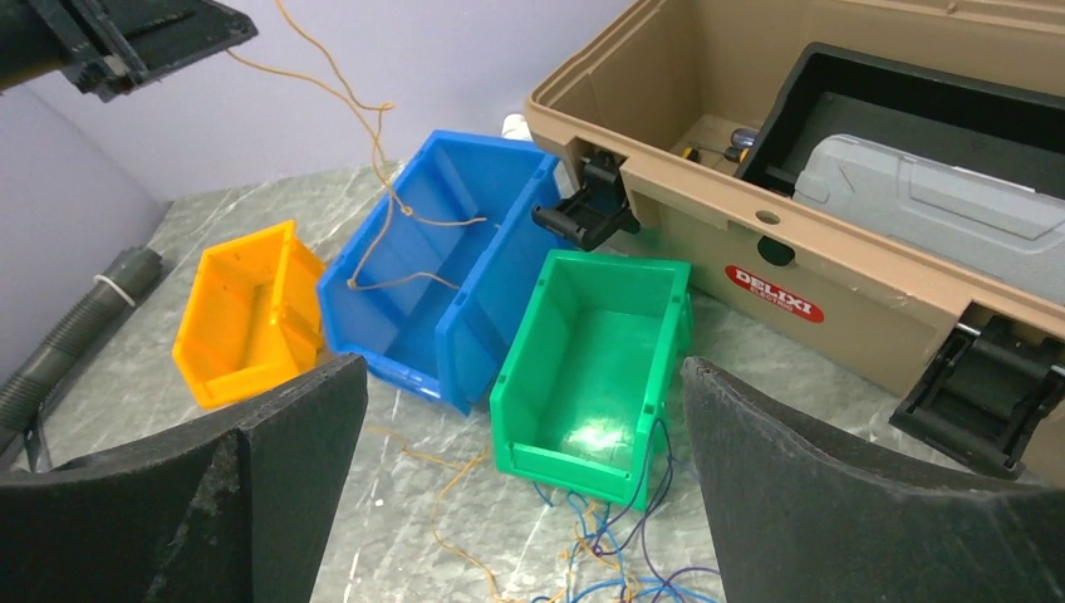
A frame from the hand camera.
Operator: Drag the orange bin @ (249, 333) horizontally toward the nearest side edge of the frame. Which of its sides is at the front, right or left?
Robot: Left
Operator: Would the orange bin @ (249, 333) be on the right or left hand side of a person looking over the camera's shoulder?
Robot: Left
